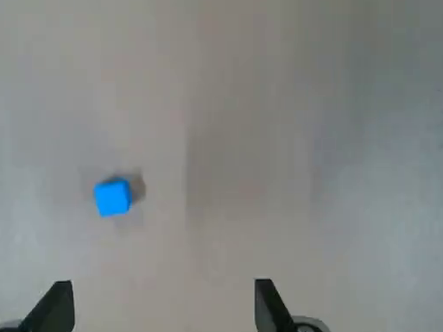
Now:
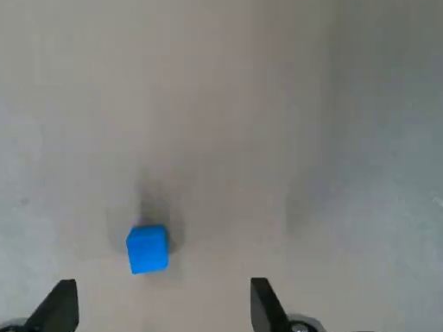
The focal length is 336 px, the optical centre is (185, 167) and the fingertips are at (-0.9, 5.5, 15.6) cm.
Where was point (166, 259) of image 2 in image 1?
[127, 206]
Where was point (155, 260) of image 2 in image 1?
[116, 204]
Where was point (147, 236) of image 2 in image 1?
[110, 190]
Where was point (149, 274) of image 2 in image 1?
[115, 217]
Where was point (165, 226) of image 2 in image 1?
[129, 181]
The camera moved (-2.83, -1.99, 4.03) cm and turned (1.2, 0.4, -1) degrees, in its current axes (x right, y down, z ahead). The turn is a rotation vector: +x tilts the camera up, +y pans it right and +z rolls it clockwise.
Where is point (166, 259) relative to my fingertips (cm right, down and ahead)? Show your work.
Match in image 1: (127, 206)
Lens distortion: small
With the camera's turn undone = (127, 206) rotated by (-1.2, -0.4, 1) degrees = (124, 212)
Parallax in y = 212 − 259 = -47 px
Pixels from centre = 212 − 167 = 45 px
Depth = (focal length × move down − pixels from centre × move ahead) ÷ parallax = (336 × (-1.99) − 45 × 4.03) ÷ (-47) = (-668.64 − 181.35) ÷ (-47) = -849.99 ÷ (-47) = 18.1 cm
Right of the camera = (x − centre x) × depth ÷ focal length = (166 − 185) × 18.1 ÷ 336 = -1.0 cm
Down from the camera = (y − centre y) × depth ÷ focal length = (259 − 167) × 18.1 ÷ 336 = 5.0 cm
From the fingertips = (right, down, depth) − fingertips = (-1.0, 5.0, 18.1) − (-0.9, 5.5, 15.6) = (-0.1, -0.5, 2.5) cm
Between the fingers? no
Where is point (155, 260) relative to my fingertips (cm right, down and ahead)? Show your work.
Match in image 1: (116, 204)
Lens distortion: small
With the camera's turn undone = (116, 204) rotated by (-1.2, -0.4, 1) degrees = (113, 210)
Parallax in y = 210 − 260 = -50 px
Pixels from centre = 210 − 167 = 43 px
Depth = (focal length × move down − pixels from centre × move ahead) ÷ parallax = (336 × (-1.99) − 43 × 4.03) ÷ (-50) = (-668.64 − 173.29) ÷ (-50) = -841.93 ÷ (-50) = 16.8 cm
Right of the camera = (x − centre x) × depth ÷ focal length = (155 − 185) × 16.8 ÷ 336 = -1.5 cm
Down from the camera = (y − centre y) × depth ÷ focal length = (260 − 167) × 16.8 ÷ 336 = 4.7 cm
From the fingertips = (right, down, depth) − fingertips = (-1.5, 4.7, 16.8) − (-0.9, 5.5, 15.6) = (-0.6, -0.8, 1.2) cm
Between the fingers? maybe
